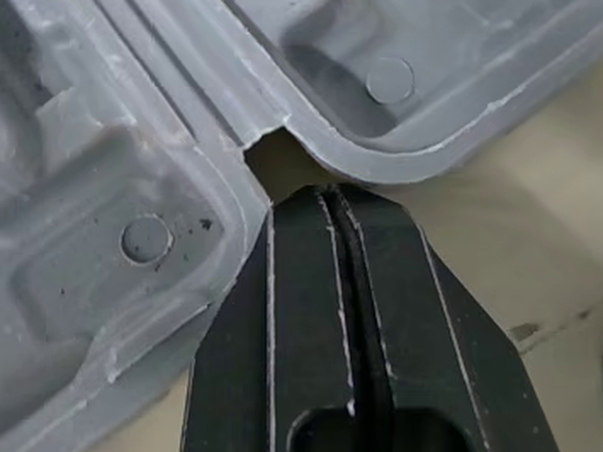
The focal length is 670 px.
What's the camera's distance to the surface at <457, 344>? A rough figure will do.

About 0.07m

For this image, determine the depth of the surface at <63, 369>. A rough figure will do.

About 0.10m

Give the 3D distance separating the surface at <270, 340> and the surface at <63, 369>. A rough figure will do.

About 0.05m

distance camera the surface at <281, 237>
A rough figure will do.

About 0.08m

Depth of the surface at <270, 340> from the viewer? A rough figure will do.

About 0.07m

Quick check: how far is the surface at <547, 335> from the surface at <457, 344>? A rough figure will do.

About 0.04m

How far away from the viewer does the surface at <55, 376> sit? A rough figure will do.

About 0.10m

